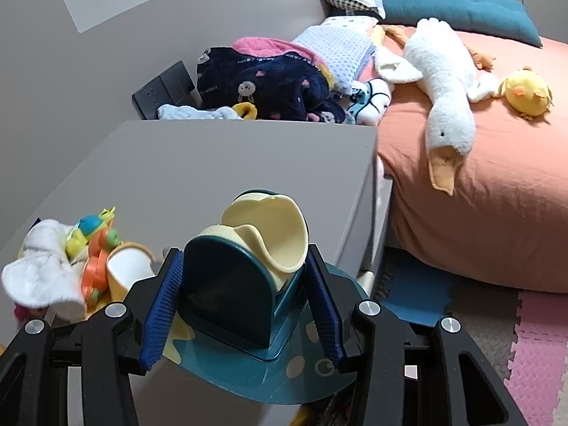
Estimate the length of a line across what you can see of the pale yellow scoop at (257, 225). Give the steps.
Real size ≈ 3.3 cm
Endpoints: (230, 205), (304, 259)
Apparent size = sqrt((304 - 230)^2 + (259 - 205)^2) = 92 px
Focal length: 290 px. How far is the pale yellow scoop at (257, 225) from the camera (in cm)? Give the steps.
Distance = focal length * real size / apparent size = 290 * 3.3 / 92 = 10.4 cm
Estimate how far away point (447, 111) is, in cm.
55.9
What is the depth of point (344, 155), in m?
0.287
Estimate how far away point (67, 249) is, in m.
0.259
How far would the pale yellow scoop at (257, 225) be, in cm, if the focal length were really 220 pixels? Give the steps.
Distance = focal length * real size / apparent size = 220 * 3.3 / 92 = 7.9 cm
